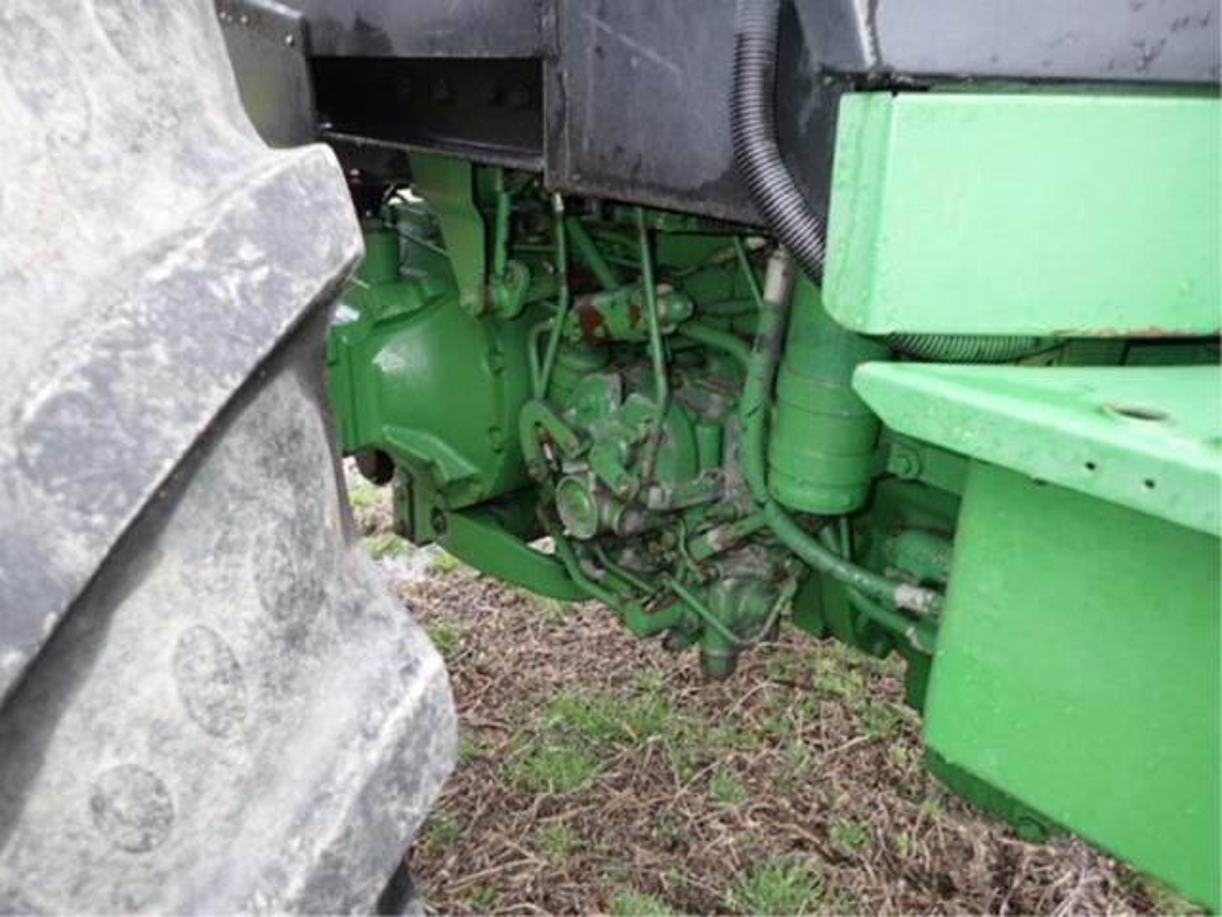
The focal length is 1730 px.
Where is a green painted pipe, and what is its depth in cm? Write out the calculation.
Location: (758, 463)
Opposite edges: (774, 253), (869, 597)
Size in pixels = sqrt((869 - 774)^2 + (597 - 253)^2) = 357 px
Physical size ≈ 39.4 cm
Distance = focal length * physical size / size in pixels = 1730 * 39.4 / 357 = 190.9 cm
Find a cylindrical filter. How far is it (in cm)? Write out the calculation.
Location: (821, 413)
Opposite edges: (808, 277), (823, 514)
Size in pixels = sqrt((823 - 808)^2 + (514 - 277)^2) = 237 px
Physical size ≈ 25.0 cm
Distance = focal length * physical size / size in pixels = 1730 * 25.0 / 237 = 182.5 cm
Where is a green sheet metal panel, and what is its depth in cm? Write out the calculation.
Location: (1028, 214)
Opposite edges: (829, 214), (1215, 214)
Size in pixels = 1215 - 829 = 386 px
Physical size ≈ 31.0 cm
Distance = focal length * physical size / size in pixels = 1730 * 31.0 / 386 = 138.9 cm
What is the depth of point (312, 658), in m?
1.384
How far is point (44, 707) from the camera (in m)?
1.270
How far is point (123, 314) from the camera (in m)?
1.240
